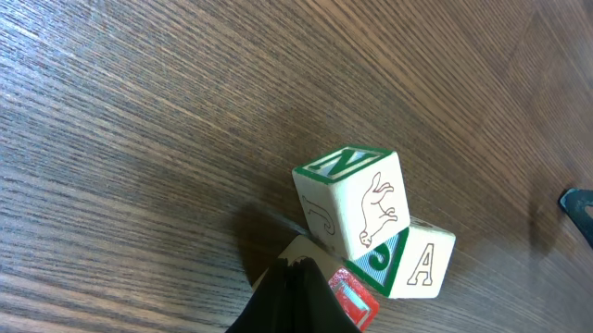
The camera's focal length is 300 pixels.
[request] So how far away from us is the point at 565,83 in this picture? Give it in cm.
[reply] 20.3
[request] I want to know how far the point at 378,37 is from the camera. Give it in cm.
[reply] 12.8
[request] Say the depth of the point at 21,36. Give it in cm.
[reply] 7.8
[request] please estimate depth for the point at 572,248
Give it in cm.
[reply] 25.2
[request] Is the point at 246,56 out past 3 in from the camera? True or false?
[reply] true
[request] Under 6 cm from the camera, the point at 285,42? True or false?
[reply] false
